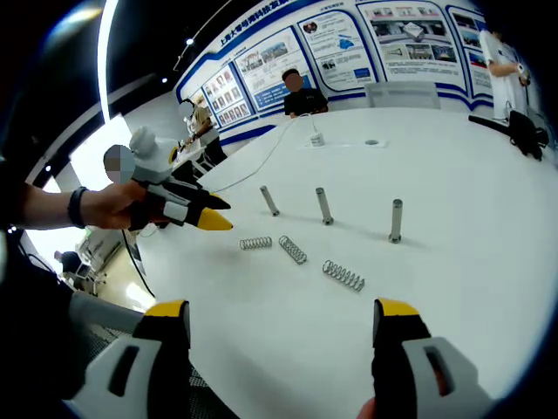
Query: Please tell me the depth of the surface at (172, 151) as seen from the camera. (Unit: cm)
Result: 21.4cm
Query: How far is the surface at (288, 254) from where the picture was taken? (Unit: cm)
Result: 24.6cm
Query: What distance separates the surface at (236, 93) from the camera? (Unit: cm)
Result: 255.6cm
